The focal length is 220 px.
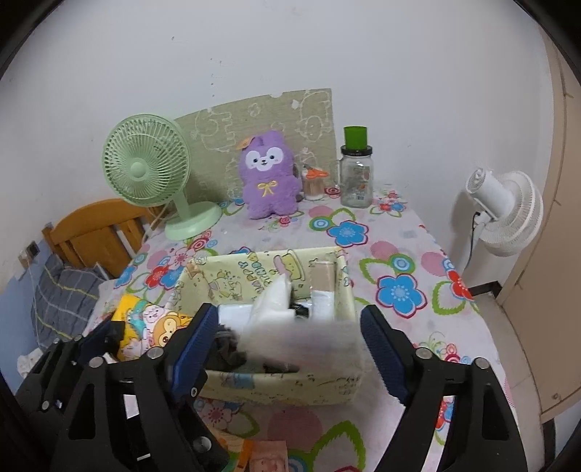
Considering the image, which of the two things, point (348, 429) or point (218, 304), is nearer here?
point (348, 429)

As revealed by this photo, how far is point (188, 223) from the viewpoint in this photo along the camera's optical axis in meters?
0.527

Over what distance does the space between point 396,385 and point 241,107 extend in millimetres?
609

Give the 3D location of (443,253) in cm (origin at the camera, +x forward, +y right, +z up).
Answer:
(34.0, 28.5, -0.8)

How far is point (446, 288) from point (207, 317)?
1.112 feet

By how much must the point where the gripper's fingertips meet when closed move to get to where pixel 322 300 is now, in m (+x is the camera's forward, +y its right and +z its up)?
(0.113, 0.037, -0.021)

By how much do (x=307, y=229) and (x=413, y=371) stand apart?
1.332ft

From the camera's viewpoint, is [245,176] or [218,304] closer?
[218,304]

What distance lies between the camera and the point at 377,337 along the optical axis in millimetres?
88

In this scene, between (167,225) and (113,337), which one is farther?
(167,225)

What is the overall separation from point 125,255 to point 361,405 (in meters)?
0.969

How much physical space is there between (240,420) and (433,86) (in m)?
0.818

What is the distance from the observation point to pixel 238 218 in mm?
542

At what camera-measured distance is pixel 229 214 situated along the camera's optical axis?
570 mm

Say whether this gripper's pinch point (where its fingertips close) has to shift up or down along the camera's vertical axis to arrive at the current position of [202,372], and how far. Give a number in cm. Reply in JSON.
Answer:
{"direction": "down", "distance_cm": 2.2}

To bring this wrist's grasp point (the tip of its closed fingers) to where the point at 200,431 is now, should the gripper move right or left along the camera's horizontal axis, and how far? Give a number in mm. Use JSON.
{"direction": "left", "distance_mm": 31}

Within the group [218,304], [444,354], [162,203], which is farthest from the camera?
[162,203]

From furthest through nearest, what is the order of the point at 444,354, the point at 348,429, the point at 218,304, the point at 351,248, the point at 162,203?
the point at 162,203 > the point at 351,248 > the point at 218,304 > the point at 444,354 > the point at 348,429

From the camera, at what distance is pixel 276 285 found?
247 millimetres

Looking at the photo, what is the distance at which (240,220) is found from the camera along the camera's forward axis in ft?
1.748

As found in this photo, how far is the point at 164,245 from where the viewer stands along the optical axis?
498 mm

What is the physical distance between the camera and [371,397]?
0.628 ft

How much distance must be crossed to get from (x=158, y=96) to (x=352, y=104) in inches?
20.93

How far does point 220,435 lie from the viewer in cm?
15.6

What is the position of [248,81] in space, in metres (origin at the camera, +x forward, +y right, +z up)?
(0.439, -0.100, 0.418)

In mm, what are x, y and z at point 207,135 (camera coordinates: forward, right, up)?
(525, -220, 310)

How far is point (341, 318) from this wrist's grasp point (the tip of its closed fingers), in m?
0.089
